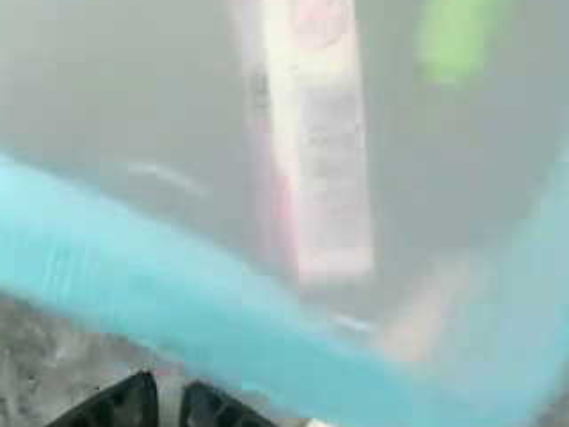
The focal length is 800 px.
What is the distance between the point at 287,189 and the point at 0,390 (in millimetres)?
99

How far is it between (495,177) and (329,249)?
0.046 metres

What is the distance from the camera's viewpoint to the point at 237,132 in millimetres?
206

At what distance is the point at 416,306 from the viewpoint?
0.719ft

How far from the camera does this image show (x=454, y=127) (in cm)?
21.0

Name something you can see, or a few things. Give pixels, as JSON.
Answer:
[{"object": "teal zip band", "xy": [72, 276]}]

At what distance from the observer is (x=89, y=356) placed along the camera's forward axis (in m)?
0.219

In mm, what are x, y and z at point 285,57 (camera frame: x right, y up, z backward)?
(0, 38, -203)

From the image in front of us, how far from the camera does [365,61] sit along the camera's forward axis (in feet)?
0.673

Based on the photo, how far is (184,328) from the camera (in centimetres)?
14.2

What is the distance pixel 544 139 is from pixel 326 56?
0.197 feet

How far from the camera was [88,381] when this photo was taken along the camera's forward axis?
0.221 metres

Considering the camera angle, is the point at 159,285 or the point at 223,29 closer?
the point at 159,285

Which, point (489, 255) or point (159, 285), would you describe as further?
point (489, 255)

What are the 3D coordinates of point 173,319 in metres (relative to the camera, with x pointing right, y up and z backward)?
(-0.020, -0.019, -0.141)

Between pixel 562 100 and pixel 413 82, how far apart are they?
0.125 ft

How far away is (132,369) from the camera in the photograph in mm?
221
